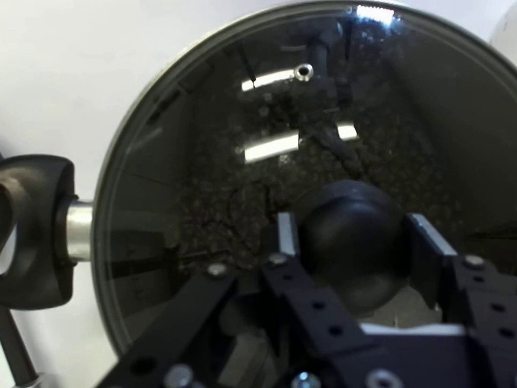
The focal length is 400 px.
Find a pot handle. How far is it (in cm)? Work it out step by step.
Pixel: (32, 177)
Opposite edges: (7, 307), (13, 157)
Size in pixels = sqrt((13 - 7)^2 + (307 - 157)^2) = 150 px
Real size: about 7.3 cm
Distance from the camera = focal length * real size / size in pixels = 400 * 7.3 / 150 = 19.5 cm
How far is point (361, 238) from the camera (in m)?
0.155
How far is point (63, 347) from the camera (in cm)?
30.9
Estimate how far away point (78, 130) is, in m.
0.306
